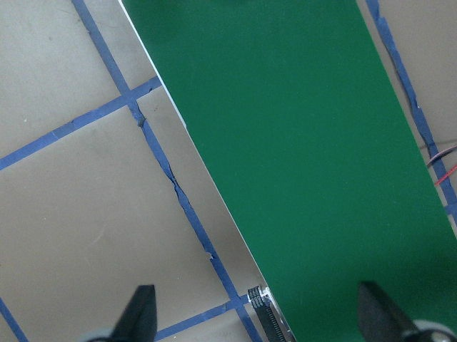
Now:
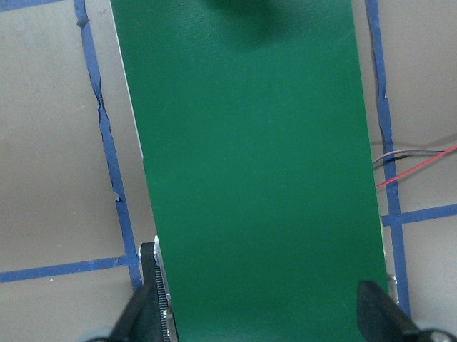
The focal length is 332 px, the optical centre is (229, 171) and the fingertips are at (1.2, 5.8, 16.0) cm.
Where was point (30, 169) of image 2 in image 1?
[132, 252]
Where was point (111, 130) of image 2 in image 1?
[190, 202]
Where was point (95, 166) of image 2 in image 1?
[184, 235]
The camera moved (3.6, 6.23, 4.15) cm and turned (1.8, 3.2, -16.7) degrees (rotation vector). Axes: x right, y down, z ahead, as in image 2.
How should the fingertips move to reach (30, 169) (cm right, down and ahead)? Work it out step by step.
Same point in image 1: (132, 252)
Lens distortion: small
With the camera's turn undone = (132, 252) rotated by (-1.8, -3.2, 16.7) degrees = (90, 230)
Shift in y = 230 - 169 = 61 px
Pixels from centre = 230 - 171 = 59 px
Depth = (focal length * move down - pixels from centre * move ahead) / shift = (332 * 6.23 - 59 * 4.15) / 61 = (2068.36 - 244.85) / 61 = 1823.51 / 61 = 29.9 cm
Right of the camera = (x - centre x) * depth / focal length = (30 - 229) * 29.9 / 332 = -17.9 cm
Down from the camera = (y - centre y) * depth / focal length = (169 - 171) * 29.9 / 332 = -0.2 cm
From the fingertips = (right, down, depth) - fingertips = (-17.9, -0.2, 29.9) - (1.2, 5.8, 16.0) = (-19.1, -6.0, 13.9) cm
Between the fingers? no
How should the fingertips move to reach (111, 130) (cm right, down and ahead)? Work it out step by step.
Same point in image 1: (190, 202)
Lens distortion: small
With the camera's turn undone = (190, 202) rotated by (-1.8, -3.2, 16.7) degrees = (162, 197)
Shift in y = 197 - 130 = 67 px
Pixels from centre = 197 - 171 = 26 px
Depth = (focal length * move down - pixels from centre * move ahead) / shift = (332 * 6.23 - 26 * 4.15) / 67 = (2068.36 - 107.9) / 67 = 1960.46 / 67 = 29.3 cm
Right of the camera = (x - centre x) * depth / focal length = (111 - 229) * 29.3 / 332 = -10.4 cm
Down from the camera = (y - centre y) * depth / focal length = (130 - 171) * 29.3 / 332 = -3.6 cm
From the fingertips = (right, down, depth) - fingertips = (-10.4, -3.6, 29.3) - (1.2, 5.8, 16.0) = (-11.6, -9.4, 13.3) cm
Between the fingers? no
